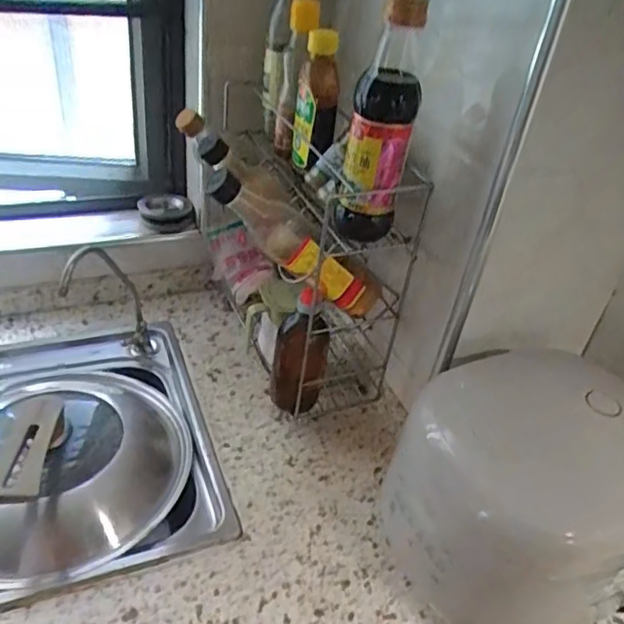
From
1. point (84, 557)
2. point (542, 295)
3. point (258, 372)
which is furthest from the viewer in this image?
point (258, 372)

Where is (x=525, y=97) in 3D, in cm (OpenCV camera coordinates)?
(19.0, -19.1, 52.9)

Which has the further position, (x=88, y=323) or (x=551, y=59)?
(x=88, y=323)

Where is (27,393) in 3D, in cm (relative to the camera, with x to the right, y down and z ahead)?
(-36.6, 10.5, 76.7)

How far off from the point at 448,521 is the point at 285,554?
0.193 metres

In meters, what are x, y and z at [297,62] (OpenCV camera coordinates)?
(-0.018, -0.312, 0.743)

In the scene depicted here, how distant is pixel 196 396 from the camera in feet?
2.712

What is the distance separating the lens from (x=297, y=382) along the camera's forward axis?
2.429ft

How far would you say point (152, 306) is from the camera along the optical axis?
98.4 centimetres

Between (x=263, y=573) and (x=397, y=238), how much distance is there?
1.278 ft

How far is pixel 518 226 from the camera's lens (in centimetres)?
61.2

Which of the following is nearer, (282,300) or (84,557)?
(84,557)

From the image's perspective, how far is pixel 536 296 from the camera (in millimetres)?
687

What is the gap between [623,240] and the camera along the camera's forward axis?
697 mm

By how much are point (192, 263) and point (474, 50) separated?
0.528 m

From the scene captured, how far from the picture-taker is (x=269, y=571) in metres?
0.638

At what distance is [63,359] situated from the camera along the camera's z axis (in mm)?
864

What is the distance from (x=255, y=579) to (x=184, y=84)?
76.8 centimetres

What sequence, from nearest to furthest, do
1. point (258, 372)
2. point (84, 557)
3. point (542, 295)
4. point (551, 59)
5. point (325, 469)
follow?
point (551, 59) → point (84, 557) → point (542, 295) → point (325, 469) → point (258, 372)

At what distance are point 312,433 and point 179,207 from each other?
43.8 cm

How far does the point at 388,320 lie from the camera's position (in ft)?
2.412

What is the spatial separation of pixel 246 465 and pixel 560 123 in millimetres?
518

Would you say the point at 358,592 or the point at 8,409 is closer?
the point at 358,592
